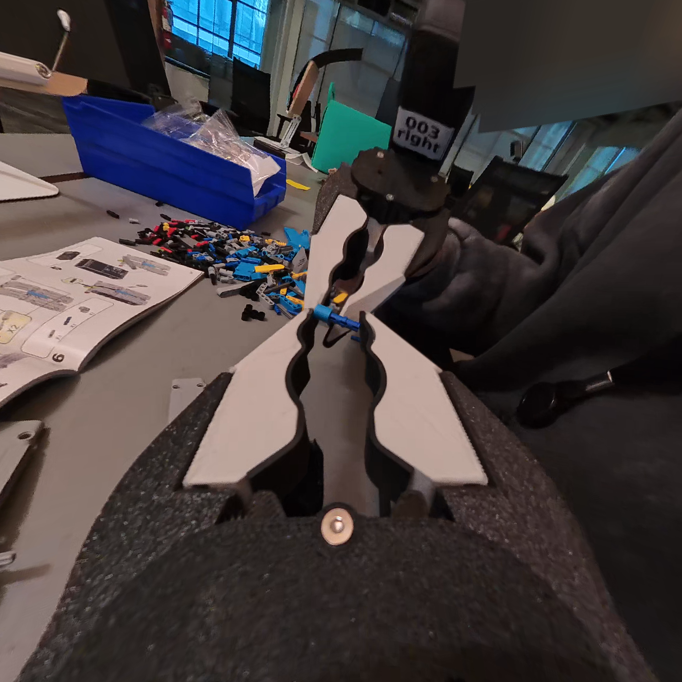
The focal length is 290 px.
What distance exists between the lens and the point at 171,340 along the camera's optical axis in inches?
10.28

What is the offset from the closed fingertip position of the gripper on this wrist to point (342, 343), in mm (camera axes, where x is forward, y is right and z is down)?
(190, 2, 18)

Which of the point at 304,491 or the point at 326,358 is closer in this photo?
the point at 304,491

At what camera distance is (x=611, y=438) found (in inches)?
5.99

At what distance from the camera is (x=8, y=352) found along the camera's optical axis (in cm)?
19.3

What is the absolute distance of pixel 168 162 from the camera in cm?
43.9

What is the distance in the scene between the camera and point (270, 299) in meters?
0.35

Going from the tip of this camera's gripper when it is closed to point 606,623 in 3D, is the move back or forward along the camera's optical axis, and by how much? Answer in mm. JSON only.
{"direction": "back", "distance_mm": 109}

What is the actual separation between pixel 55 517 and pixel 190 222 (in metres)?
0.42

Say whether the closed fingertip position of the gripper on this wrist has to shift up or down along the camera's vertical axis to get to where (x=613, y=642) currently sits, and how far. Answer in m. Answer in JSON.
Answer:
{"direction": "down", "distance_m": 0.059}

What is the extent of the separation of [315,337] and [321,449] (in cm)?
14.1

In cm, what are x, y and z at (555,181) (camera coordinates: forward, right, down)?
(102.5, 76.8, -57.2)

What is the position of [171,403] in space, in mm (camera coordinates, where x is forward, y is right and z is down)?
(197, -117, 43)

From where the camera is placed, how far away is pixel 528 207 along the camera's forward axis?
1.11 meters

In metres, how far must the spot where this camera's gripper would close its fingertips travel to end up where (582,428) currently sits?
0.16

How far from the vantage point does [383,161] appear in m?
0.21

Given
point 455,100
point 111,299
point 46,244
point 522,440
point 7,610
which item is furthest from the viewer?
point 46,244

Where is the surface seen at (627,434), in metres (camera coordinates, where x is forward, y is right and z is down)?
(0.147, 0.147, 0.048)

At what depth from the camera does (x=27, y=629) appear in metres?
0.12

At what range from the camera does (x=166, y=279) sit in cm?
32.1

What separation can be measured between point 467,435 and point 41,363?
264 millimetres

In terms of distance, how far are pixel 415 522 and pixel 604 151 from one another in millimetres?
7206

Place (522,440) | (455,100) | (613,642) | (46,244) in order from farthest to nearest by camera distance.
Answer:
(46,244)
(522,440)
(455,100)
(613,642)

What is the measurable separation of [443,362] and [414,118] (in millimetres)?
259

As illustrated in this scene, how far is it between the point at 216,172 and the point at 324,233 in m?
0.37

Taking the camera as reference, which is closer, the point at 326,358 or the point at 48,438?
the point at 48,438
